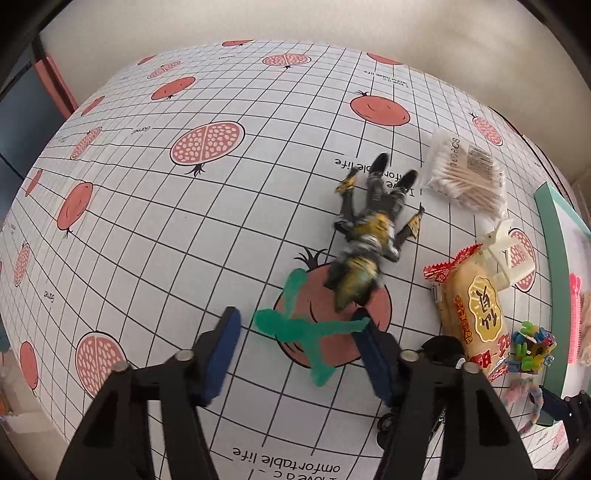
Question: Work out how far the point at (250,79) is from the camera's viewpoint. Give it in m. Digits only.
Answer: 0.214

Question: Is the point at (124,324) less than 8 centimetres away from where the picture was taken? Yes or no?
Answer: no

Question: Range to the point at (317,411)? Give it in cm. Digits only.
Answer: 10.1

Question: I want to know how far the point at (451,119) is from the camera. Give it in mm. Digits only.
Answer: 197

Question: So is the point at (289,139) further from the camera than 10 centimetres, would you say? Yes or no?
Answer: yes

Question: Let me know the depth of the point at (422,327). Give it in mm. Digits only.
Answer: 118

